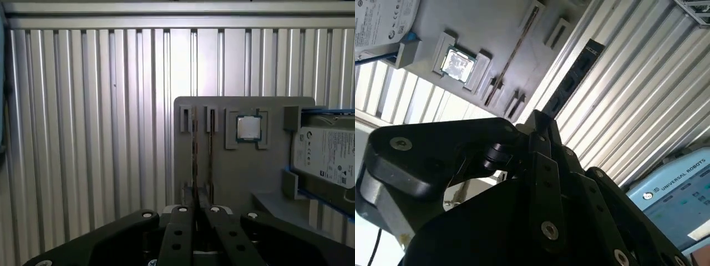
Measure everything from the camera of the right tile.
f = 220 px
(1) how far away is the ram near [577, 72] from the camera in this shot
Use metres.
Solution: Close to 0.137 metres.
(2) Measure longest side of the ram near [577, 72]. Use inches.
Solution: 2.1 inches end to end.
